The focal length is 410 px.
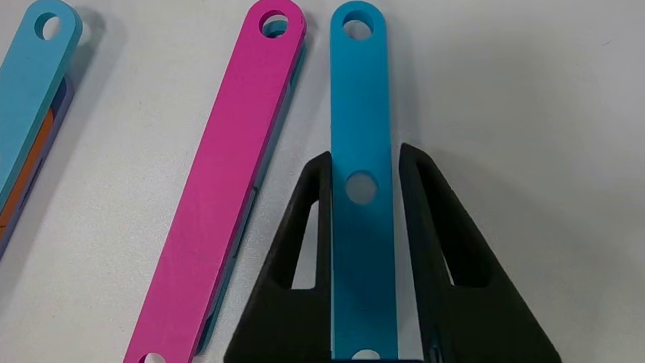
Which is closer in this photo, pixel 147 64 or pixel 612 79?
pixel 612 79

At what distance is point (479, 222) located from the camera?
12.6cm

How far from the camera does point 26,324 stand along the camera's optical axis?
0.469 feet

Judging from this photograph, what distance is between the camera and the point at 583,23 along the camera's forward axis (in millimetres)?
129

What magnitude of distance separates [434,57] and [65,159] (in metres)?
0.13

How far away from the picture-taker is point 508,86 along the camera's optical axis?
0.426 feet

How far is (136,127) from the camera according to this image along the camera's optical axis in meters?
0.14

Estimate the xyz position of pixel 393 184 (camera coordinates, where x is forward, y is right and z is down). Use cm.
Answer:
(13.1, 2.3, 0.1)

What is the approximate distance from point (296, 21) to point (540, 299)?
0.11 m

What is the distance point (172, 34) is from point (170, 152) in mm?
42

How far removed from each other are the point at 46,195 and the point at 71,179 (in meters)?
0.01

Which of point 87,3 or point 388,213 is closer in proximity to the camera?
point 388,213

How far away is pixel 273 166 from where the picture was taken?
13.7 cm

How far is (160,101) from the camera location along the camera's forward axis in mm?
145

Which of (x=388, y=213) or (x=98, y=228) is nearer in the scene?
(x=388, y=213)

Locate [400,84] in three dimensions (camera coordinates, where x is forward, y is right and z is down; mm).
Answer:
(134, 26, -32)

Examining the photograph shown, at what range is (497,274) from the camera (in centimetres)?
8.1

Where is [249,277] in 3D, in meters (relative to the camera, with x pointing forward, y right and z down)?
(0.135, -0.024, 0.031)

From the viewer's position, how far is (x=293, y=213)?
0.10 metres

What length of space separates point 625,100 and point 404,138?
0.229ft

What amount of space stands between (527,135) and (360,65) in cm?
5.7
